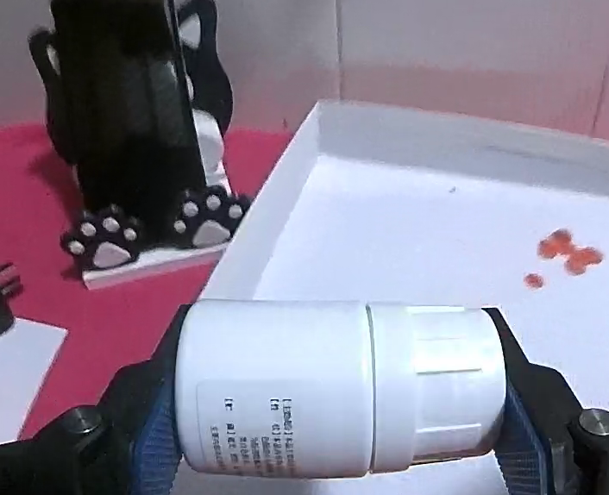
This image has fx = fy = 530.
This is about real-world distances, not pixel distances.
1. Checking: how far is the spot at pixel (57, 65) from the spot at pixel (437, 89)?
Approx. 25.5 centimeters
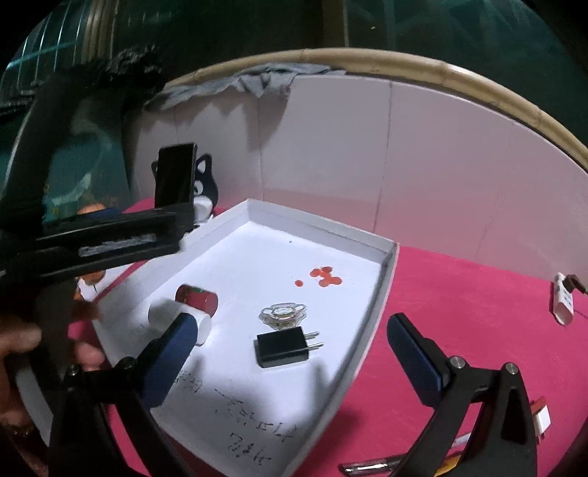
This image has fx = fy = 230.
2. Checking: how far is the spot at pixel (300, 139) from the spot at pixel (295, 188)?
Approx. 8.1 centimeters
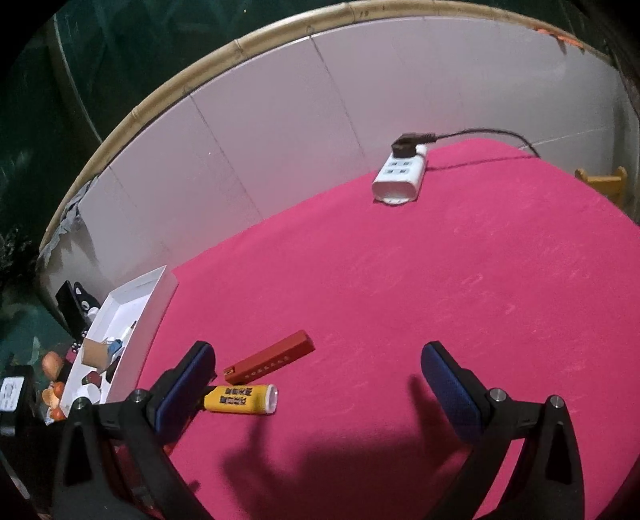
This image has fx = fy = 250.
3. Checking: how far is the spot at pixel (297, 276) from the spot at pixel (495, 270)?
Approx. 19.2 centimeters
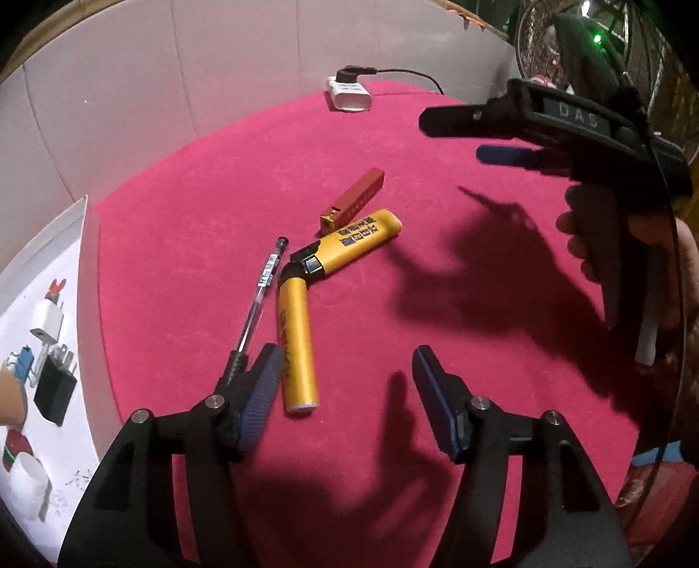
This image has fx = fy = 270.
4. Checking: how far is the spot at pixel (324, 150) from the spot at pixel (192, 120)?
Approx. 20.4 centimeters
